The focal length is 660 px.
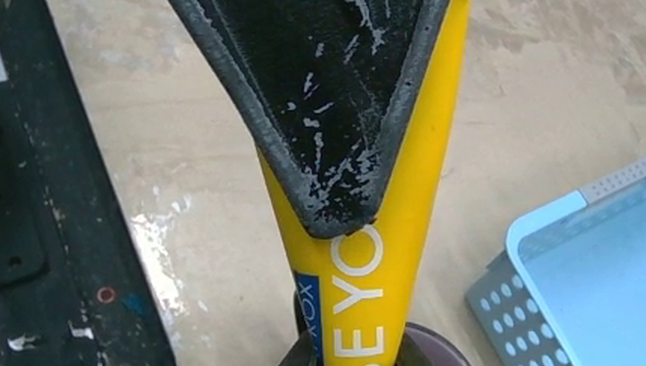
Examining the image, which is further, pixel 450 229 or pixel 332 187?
pixel 450 229

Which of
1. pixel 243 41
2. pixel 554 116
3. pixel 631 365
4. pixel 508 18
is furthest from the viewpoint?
pixel 508 18

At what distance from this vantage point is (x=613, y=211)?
1.460ft

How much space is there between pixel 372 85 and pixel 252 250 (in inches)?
12.42

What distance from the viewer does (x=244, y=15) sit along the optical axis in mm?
94

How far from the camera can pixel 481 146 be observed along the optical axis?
18.68 inches

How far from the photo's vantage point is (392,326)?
0.120 metres

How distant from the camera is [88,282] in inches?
14.89

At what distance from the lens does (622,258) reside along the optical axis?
0.452 meters

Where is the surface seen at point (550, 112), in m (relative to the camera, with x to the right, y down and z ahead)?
(0.180, -0.056, 0.504)

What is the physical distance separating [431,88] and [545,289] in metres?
0.347

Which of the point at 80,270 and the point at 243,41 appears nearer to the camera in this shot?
the point at 243,41

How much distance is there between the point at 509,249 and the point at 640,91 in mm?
283

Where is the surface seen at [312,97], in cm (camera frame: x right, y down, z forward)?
(-0.1, -1.3, 9.8)

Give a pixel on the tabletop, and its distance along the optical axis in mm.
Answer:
(622, 5), 582 mm

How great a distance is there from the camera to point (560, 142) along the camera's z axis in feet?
1.617

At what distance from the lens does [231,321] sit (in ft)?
1.253

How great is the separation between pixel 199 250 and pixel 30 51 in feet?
0.582
